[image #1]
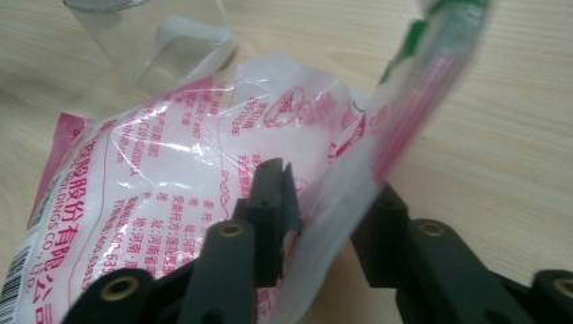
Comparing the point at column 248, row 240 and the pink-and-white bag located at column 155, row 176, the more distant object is the pink-and-white bag located at column 155, row 176.
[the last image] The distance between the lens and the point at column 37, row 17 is 12.6 inches.
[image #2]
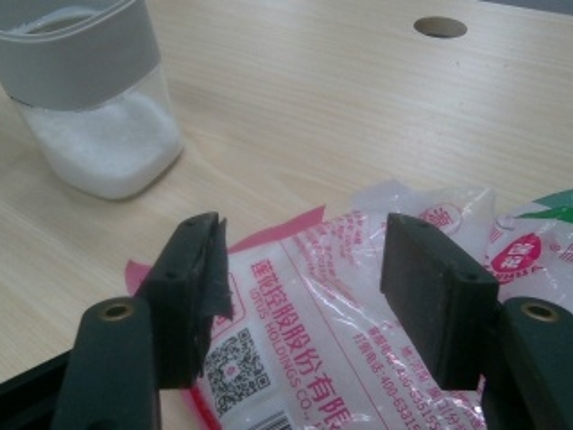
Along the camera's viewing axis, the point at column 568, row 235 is 5.9 inches out.
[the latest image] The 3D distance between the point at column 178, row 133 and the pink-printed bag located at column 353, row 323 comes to 7.2 inches.
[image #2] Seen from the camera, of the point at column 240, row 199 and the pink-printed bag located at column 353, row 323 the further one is the point at column 240, row 199.
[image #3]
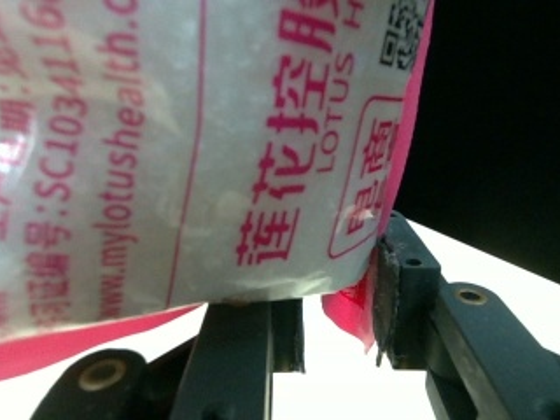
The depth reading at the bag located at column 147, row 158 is 2.0 inches.
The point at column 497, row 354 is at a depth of 2.2 inches.
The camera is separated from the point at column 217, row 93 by 2.0 inches.
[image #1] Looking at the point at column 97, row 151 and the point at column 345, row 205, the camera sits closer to the point at column 345, row 205.
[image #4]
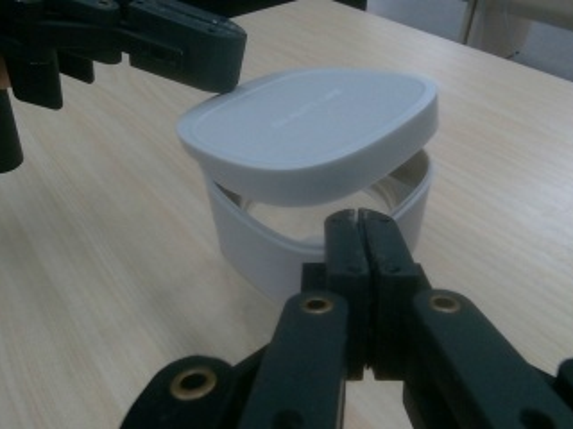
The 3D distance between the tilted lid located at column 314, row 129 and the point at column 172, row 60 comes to 2.8 inches.
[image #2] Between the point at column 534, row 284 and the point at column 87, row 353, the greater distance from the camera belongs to the point at column 534, row 284.
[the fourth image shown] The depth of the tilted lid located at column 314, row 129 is 4.5 inches.
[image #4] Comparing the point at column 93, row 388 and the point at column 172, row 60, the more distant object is the point at column 93, row 388.
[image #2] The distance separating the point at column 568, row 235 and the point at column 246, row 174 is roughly 6.7 inches.
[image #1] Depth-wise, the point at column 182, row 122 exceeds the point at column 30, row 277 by 1.2 inches.
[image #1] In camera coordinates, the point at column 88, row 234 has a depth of 3.6 inches.
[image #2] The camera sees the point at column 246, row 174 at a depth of 9.9 inches.
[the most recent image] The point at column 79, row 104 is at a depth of 15.4 inches.
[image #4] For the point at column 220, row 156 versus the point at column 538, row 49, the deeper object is the point at column 538, row 49.
